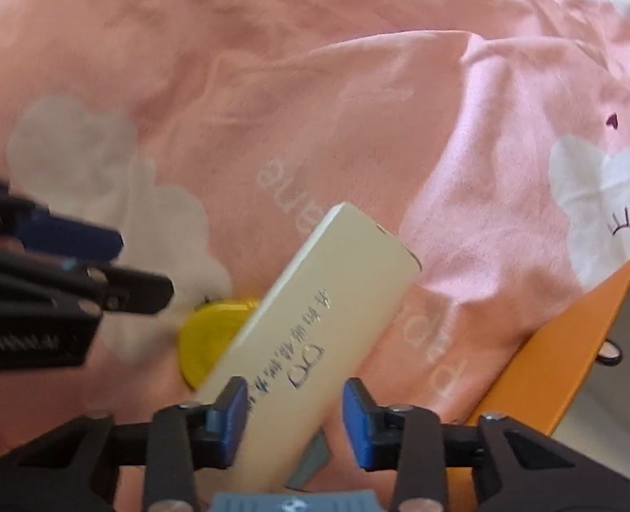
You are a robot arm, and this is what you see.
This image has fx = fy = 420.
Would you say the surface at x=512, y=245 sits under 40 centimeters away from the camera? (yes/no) yes
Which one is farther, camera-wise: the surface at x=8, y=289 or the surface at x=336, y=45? the surface at x=336, y=45
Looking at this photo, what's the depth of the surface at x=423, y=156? 25.5 centimeters
